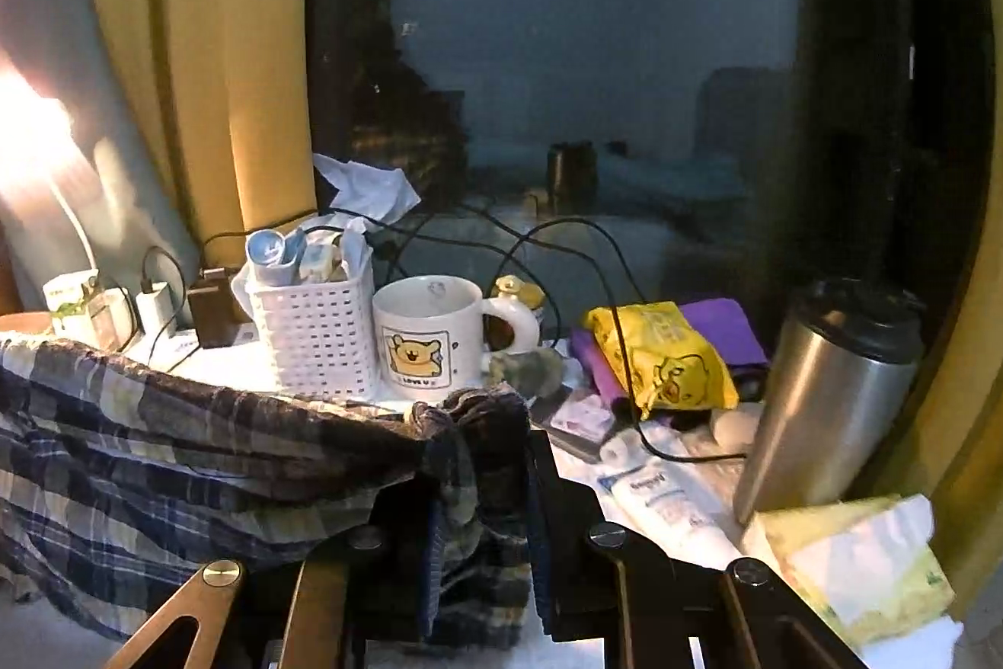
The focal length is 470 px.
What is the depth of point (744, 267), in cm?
57.0
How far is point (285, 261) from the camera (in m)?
0.34
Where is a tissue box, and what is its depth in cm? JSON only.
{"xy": [774, 536], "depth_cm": 19.6}
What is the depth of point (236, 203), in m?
0.40
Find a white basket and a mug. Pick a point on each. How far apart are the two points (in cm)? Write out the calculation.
White basket: at (317, 330), depth ≈ 36.4 cm
Mug: at (427, 319), depth ≈ 37.1 cm
Gap across the image ≈ 9.0 cm
Depth gap = 37.1 − 36.4 = 0.7 cm
Total distance = √(gap across the image² + depth gap²) = √(9.0² + 0.7²) = 9.0 cm
